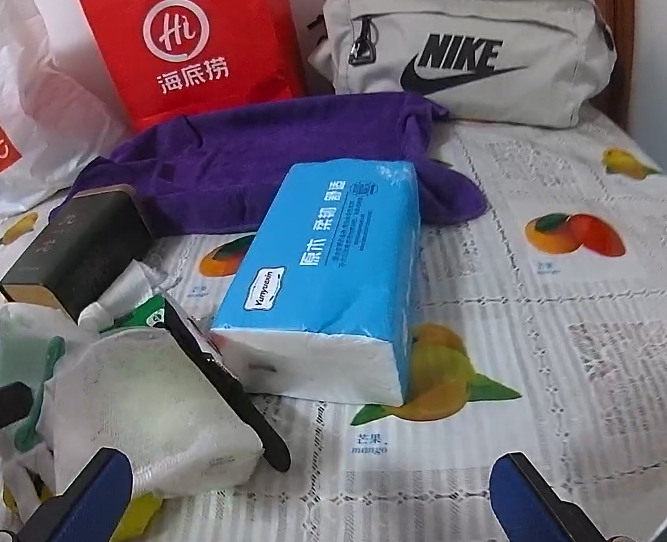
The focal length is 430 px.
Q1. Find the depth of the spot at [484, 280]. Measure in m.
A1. around 0.265m

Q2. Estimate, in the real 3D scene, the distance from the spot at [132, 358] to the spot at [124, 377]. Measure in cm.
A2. around 1.2cm

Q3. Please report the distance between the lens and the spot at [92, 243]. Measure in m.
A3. around 0.283m

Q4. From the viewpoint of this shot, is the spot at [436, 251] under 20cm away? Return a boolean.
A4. false

